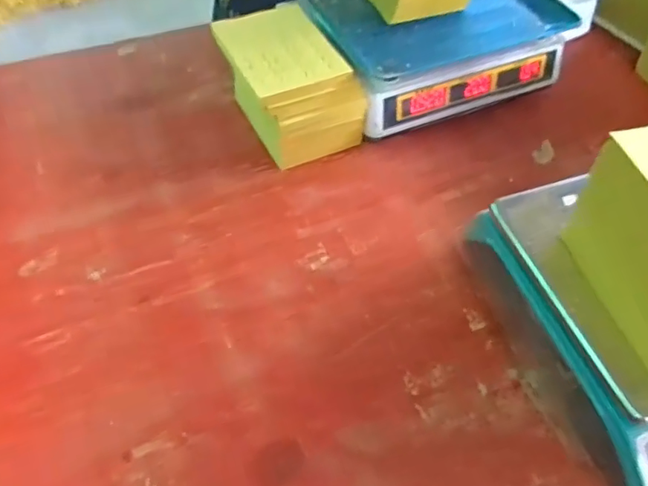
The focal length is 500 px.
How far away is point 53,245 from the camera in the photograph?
1.863 ft

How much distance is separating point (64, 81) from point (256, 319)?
479 millimetres

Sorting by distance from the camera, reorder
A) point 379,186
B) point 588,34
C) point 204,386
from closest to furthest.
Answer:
point 204,386 < point 379,186 < point 588,34

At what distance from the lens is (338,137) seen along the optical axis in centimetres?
63.4

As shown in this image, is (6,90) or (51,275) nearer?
(51,275)

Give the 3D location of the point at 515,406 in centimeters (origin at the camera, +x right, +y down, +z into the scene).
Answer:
(18.4, 15.8, 47.9)

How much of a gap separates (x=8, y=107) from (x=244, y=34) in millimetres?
347

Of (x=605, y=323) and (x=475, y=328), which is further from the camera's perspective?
(x=475, y=328)

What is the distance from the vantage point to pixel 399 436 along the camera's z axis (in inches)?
18.17

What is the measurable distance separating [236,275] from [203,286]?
0.04 metres

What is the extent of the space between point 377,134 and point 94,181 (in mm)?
356

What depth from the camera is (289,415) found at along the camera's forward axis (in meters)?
0.47

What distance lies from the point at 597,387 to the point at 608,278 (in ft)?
0.29

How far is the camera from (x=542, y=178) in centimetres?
65.6

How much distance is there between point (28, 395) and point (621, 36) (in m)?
0.95

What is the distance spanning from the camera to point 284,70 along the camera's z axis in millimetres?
585

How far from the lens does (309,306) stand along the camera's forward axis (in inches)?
20.90

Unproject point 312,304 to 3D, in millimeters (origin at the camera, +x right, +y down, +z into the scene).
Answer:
(-12, 66, 532)

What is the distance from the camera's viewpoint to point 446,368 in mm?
498

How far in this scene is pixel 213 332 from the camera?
20.06 inches

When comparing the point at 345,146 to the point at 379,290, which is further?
the point at 345,146

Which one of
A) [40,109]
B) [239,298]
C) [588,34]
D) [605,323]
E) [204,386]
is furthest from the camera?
[588,34]

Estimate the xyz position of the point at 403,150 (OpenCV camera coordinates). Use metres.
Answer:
(0.105, -0.121, 0.660)
